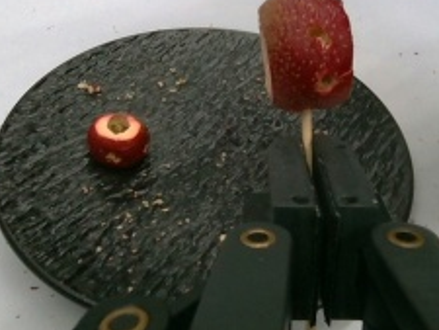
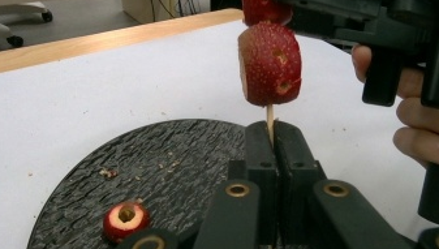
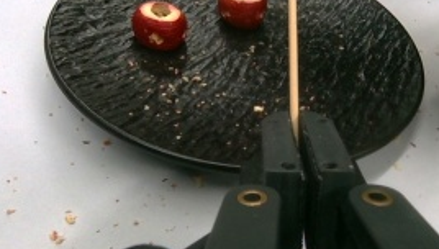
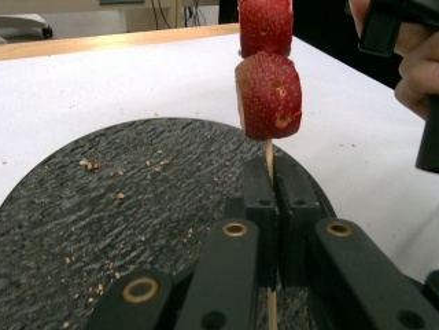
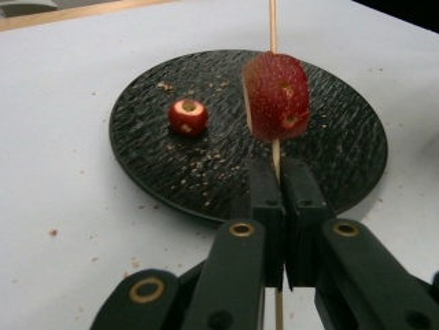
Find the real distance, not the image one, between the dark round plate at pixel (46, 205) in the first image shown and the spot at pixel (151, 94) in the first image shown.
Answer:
My estimate is 9.7 centimetres.
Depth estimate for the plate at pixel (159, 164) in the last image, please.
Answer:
Approximately 19.8 centimetres.
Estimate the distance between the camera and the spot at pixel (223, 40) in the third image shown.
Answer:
21.7 centimetres, roughly.
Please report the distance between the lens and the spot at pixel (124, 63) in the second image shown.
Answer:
The depth is 38.4 centimetres.
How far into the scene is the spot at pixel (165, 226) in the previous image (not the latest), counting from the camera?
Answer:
About 19.9 centimetres.
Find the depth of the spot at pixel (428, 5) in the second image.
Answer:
The camera is 8.7 centimetres from the spot at pixel (428, 5) in the second image.
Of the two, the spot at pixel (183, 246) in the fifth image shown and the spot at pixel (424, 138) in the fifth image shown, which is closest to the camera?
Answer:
It looks like the spot at pixel (183, 246) in the fifth image shown is nearer.
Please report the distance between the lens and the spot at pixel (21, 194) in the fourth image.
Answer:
It's about 18.8 centimetres away.
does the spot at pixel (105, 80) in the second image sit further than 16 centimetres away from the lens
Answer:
yes
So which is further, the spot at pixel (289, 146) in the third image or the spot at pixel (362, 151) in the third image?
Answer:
The farther one is the spot at pixel (362, 151) in the third image.
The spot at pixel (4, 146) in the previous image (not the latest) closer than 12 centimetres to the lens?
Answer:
no
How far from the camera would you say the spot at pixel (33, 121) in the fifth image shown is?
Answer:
Looks like 25.1 centimetres.
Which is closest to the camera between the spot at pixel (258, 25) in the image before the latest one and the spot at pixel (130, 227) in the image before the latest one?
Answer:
That would be the spot at pixel (258, 25) in the image before the latest one.
